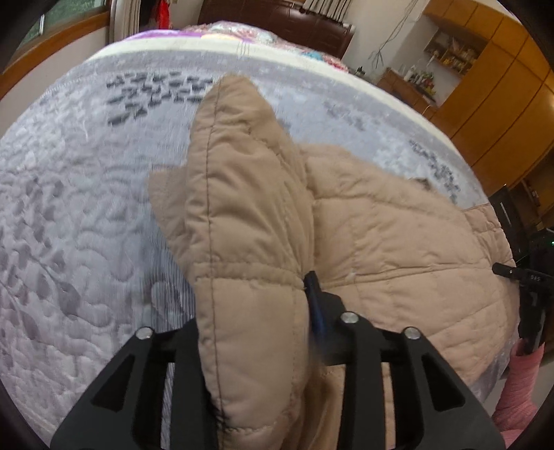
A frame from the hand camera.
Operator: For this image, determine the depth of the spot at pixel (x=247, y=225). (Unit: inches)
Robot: About 3.0 in.
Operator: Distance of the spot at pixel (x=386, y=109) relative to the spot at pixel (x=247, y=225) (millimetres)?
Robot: About 553 mm.
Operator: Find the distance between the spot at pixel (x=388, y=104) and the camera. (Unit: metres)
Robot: About 0.489 m.
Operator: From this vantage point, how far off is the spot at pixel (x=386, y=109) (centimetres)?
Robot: About 43.9 cm.
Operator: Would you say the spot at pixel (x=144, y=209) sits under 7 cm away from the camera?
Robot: No.
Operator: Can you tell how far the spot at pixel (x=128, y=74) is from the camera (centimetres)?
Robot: About 21.6 cm.
